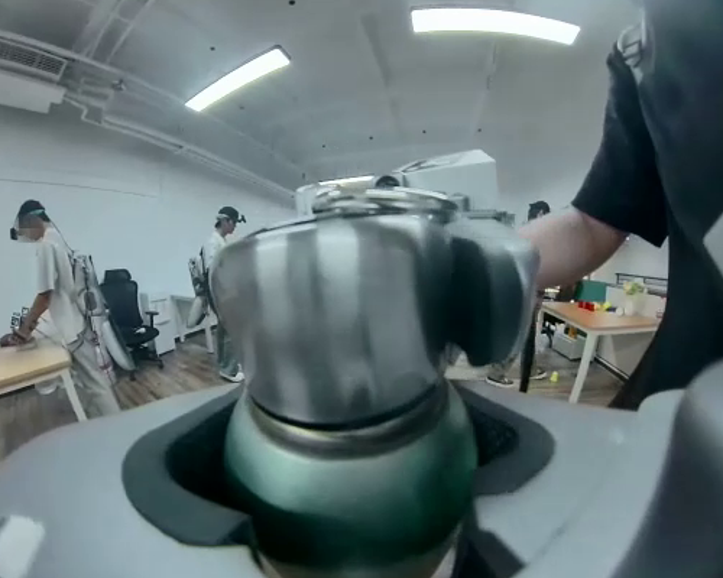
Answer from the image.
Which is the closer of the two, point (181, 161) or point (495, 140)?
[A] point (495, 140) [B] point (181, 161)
B
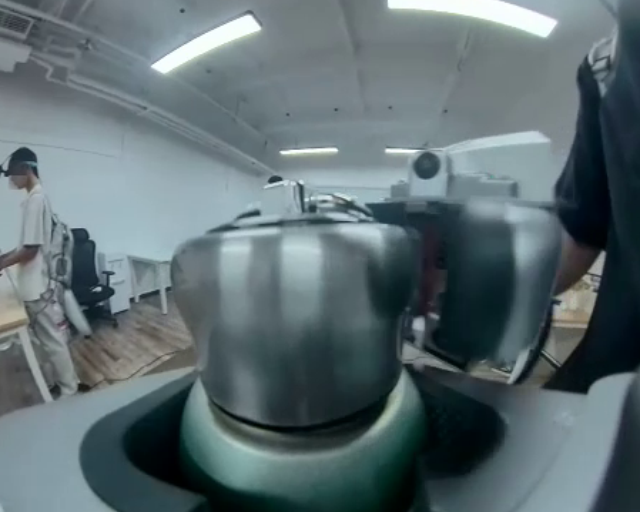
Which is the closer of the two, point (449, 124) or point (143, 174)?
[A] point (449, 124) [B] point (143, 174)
B
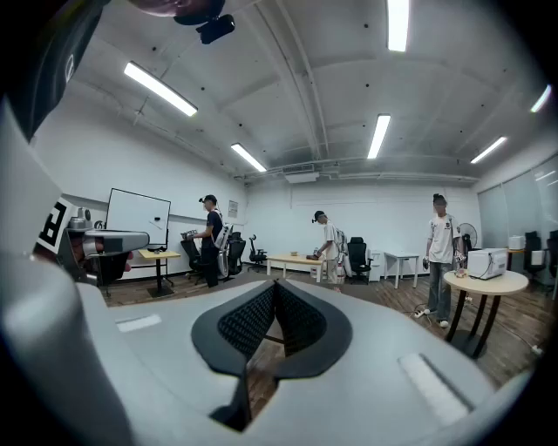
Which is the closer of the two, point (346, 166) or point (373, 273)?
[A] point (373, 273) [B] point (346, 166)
A
